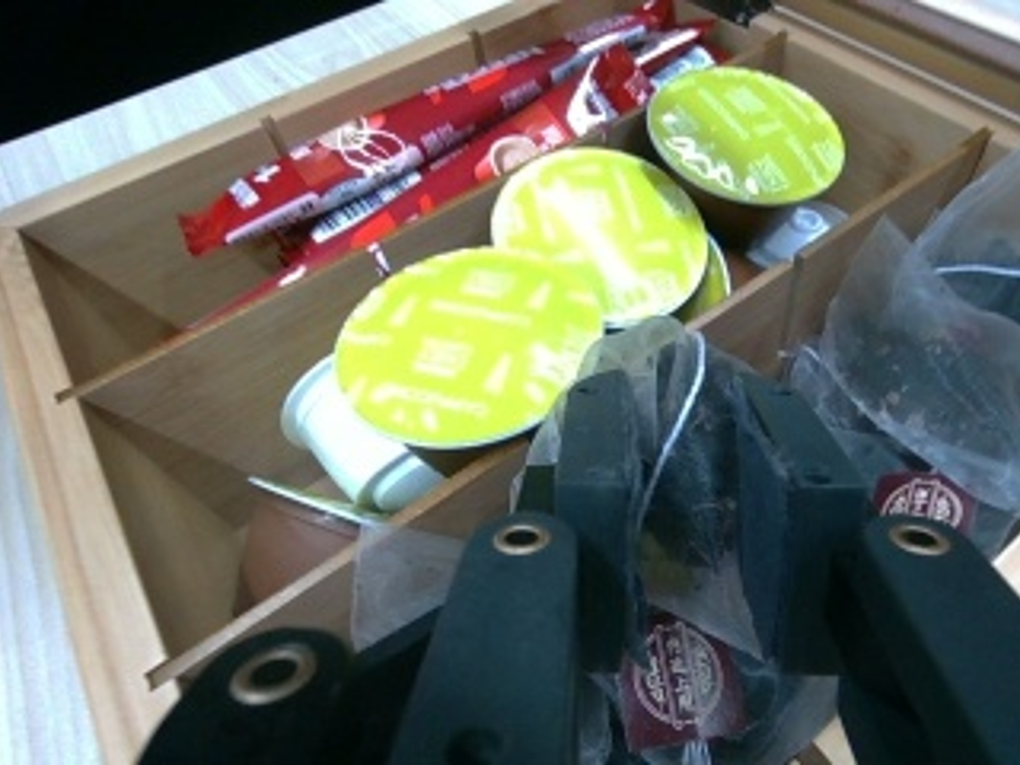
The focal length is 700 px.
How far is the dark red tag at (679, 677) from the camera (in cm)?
9.2
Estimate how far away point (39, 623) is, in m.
0.19
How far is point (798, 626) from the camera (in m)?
0.08
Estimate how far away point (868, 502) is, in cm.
7.2
